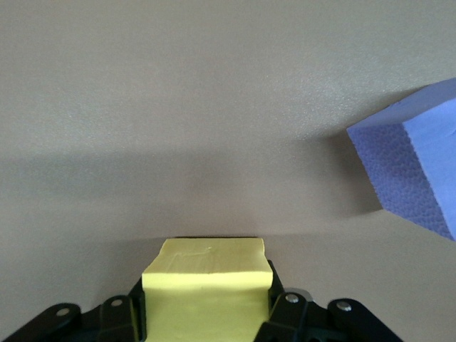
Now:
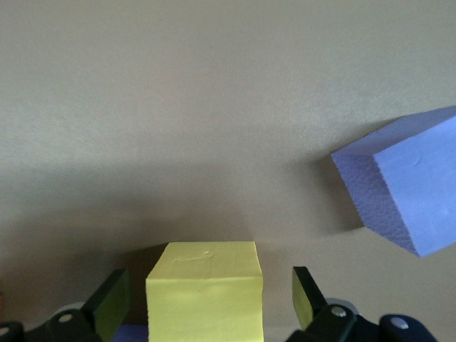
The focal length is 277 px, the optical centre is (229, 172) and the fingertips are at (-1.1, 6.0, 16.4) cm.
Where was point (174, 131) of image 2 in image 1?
[172, 105]
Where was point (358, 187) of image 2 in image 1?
[379, 164]
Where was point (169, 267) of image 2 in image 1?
[169, 262]
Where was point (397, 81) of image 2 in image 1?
[423, 44]
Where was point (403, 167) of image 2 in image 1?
[438, 136]
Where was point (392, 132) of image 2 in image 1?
[419, 100]
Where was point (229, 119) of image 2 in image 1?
[232, 90]
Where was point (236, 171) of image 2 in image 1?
[241, 149]
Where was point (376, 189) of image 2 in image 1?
[402, 165]
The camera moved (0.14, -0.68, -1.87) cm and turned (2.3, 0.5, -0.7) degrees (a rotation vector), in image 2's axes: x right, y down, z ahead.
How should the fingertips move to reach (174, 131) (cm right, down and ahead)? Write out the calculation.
In image 1: (172, 105)
Lens distortion: small
Corrected for the turn = (172, 105) rotated by (-2.3, -0.5, 0.7) degrees = (171, 116)
Disparity in y = 116 - 131 = -15 px
Pixels from centre = 116 - 172 = -56 px
Depth = (focal length * move down - pixels from centre * move ahead) / disparity = (277 * (-0.68) - (-56) * (-1.87)) / (-15) = (-188.36 - 104.72) / (-15) = -293.08 / (-15) = 19.5 cm
Right of the camera = (x - centre x) * depth / focal length = (174 - 229) * 19.5 / 277 = -3.9 cm
Down from the camera = (y - centre y) * depth / focal length = (131 - 172) * 19.5 / 277 = -2.9 cm
Offset = (right, down, depth) - fingertips = (-3.9, -2.9, 19.5) - (-1.1, 6.0, 16.4) = (-2.8, -8.9, 3.1) cm
Would closing now pinch that exact spot? no
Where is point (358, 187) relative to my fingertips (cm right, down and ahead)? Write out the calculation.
In image 1: (379, 164)
Lens distortion: small
Corrected for the turn = (379, 164) rotated by (-2.3, -0.5, 0.7) degrees = (376, 177)
Disparity in x = 376 - 358 = 18 px
Pixels from centre = 376 - 229 = 147 px
Depth = (focal length * move right - pixels from centre * move ahead) / disparity = (277 * 0.14 - 147 * (-1.87)) / 18 = (38.78 - (-274.89)) / 18 = 313.67 / 18 = 17.4 cm
Right of the camera = (x - centre x) * depth / focal length = (358 - 229) * 17.4 / 277 = 8.1 cm
Down from the camera = (y - centre y) * depth / focal length = (187 - 172) * 17.4 / 277 = 0.9 cm
Offset = (right, down, depth) - fingertips = (8.1, 0.9, 17.4) - (-1.1, 6.0, 16.4) = (9.2, -5.1, 1.0) cm
Would closing now pinch that exact spot? no
